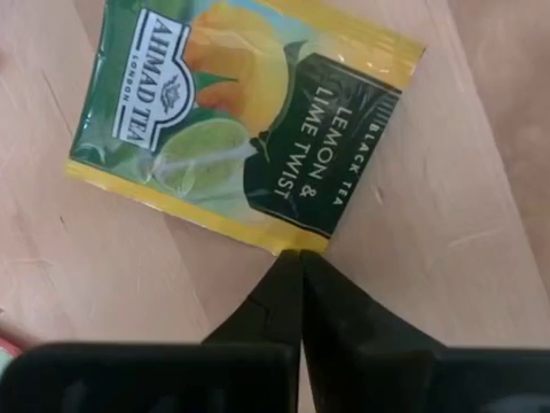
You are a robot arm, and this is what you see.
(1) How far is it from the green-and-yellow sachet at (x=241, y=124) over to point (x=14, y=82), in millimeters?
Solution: They're about 69 mm apart.
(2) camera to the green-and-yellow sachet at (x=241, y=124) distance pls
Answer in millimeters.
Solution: Roughly 91 mm.
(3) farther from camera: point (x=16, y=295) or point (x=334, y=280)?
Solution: I think point (x=16, y=295).
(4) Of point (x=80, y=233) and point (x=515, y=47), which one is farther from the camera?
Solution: Point (x=80, y=233) sits farther back.
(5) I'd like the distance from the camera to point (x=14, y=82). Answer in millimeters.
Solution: It's roughly 103 mm from the lens.
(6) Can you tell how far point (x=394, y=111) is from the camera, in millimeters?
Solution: Somewhere near 93 mm.
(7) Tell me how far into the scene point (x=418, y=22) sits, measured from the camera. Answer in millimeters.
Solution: The camera is 89 mm from point (x=418, y=22).
